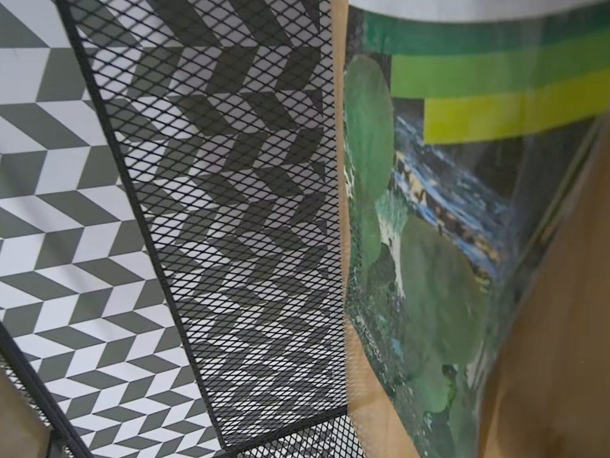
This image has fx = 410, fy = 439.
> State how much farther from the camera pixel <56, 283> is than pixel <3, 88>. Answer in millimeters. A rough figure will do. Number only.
69
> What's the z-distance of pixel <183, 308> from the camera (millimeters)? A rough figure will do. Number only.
336
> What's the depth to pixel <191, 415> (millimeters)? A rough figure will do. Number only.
427
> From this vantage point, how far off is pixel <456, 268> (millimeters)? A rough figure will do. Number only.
83
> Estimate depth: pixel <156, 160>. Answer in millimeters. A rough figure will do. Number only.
272
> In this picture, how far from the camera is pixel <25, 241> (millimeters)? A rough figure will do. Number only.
283
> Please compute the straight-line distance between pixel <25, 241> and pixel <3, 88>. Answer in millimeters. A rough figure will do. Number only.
88
